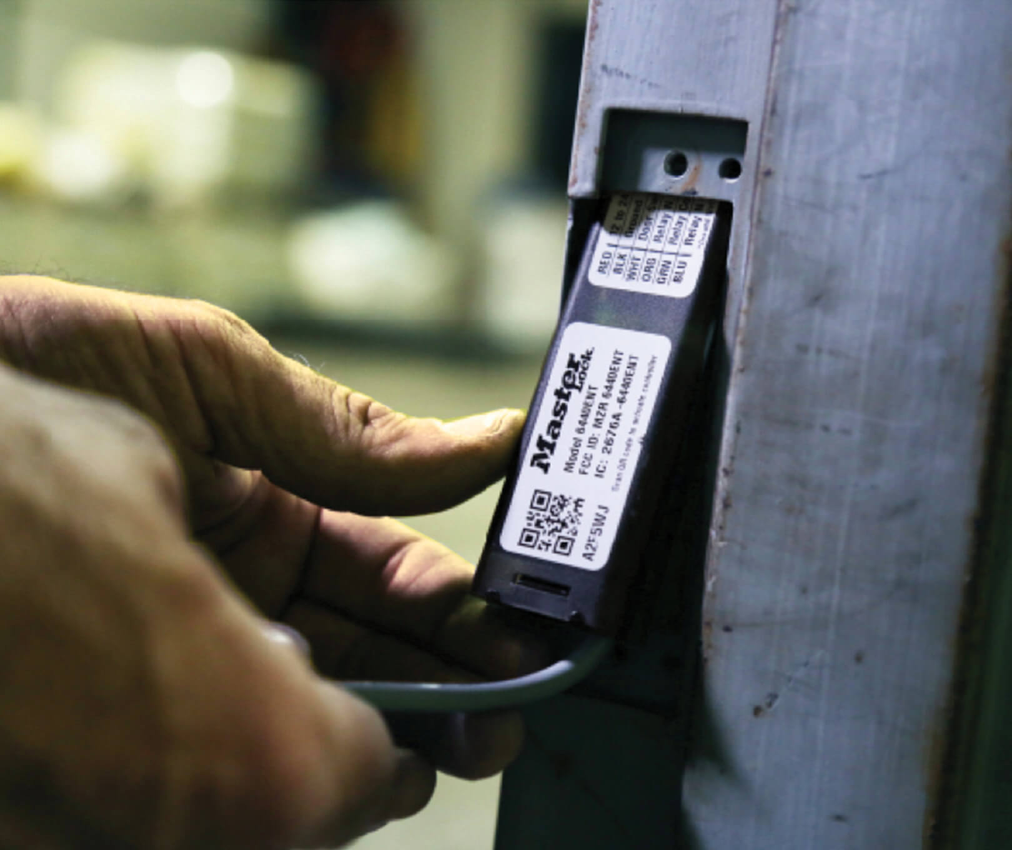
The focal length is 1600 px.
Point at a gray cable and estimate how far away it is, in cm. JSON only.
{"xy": [487, 689], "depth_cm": 34.0}
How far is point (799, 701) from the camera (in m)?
0.34
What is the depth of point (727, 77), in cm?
34.9
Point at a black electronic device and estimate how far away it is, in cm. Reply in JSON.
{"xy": [610, 411], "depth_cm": 36.2}
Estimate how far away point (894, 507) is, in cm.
32.8
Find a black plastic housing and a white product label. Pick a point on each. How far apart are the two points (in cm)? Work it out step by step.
Black plastic housing: pixel (654, 450), depth ≈ 35.4 cm
White product label: pixel (585, 445), depth ≈ 36.4 cm
Offset in the image plane ≈ 1.5 cm
Depth offset = 36.4 - 35.4 = 1.0 cm
Distance = sqrt(offset in the image plane^2 + depth offset^2) = sqrt(1.5^2 + 1.0^2) = 1.8 cm
